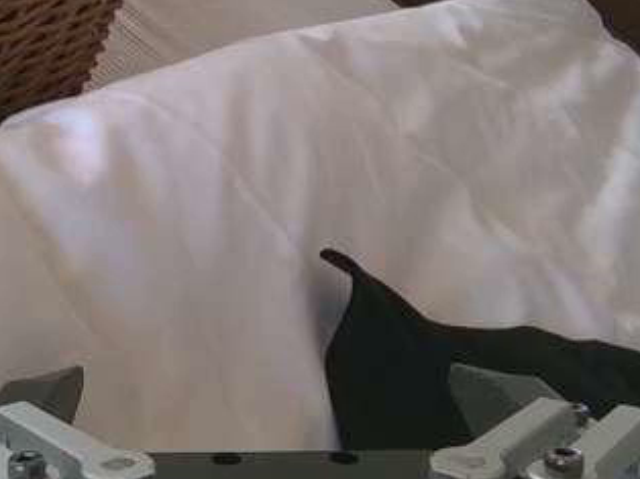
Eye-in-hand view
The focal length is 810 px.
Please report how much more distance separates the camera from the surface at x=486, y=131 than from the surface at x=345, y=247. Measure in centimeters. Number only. 26.0
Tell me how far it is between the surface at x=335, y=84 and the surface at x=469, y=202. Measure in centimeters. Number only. 10.9
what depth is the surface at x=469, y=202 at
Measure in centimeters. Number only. 49.4
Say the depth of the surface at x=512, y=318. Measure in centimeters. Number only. 43.1
